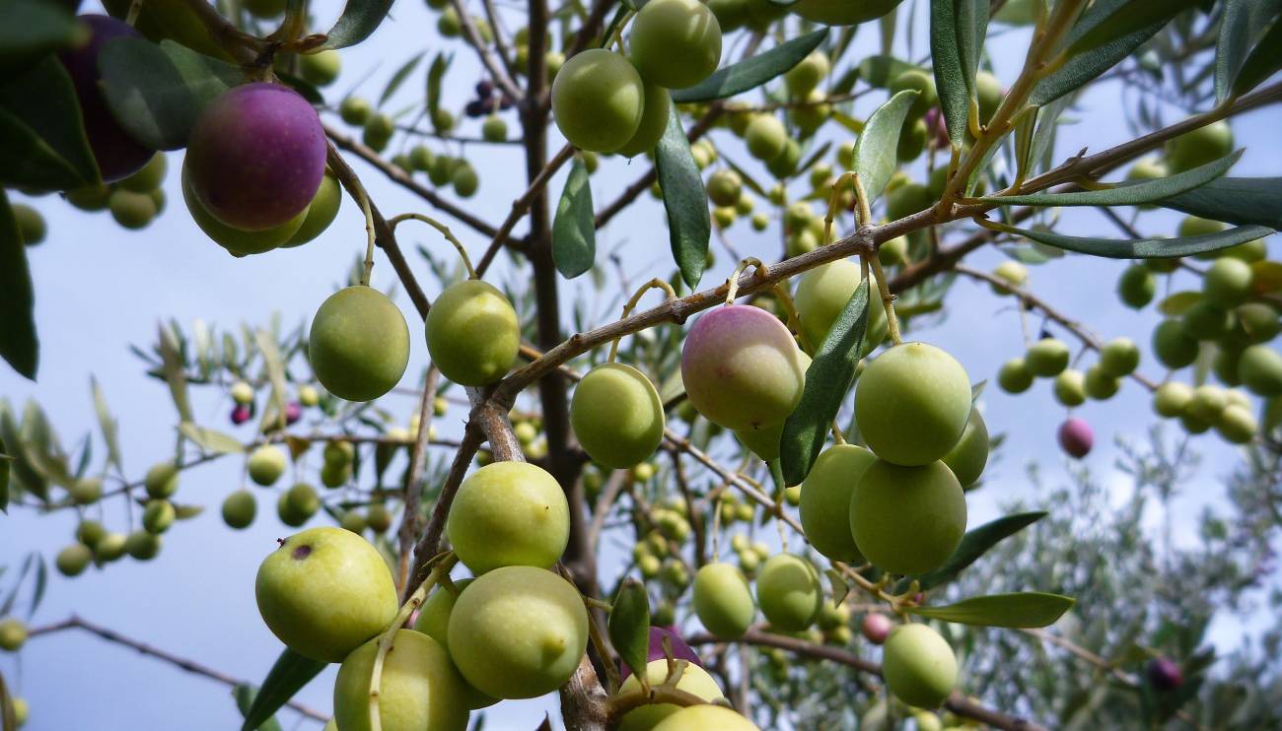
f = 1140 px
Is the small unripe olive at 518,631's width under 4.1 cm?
yes
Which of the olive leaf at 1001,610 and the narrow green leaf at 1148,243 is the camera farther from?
the olive leaf
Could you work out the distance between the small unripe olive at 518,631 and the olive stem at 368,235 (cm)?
About 7.6 cm, straight-line.
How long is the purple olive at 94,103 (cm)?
Looks like 2.3 cm.
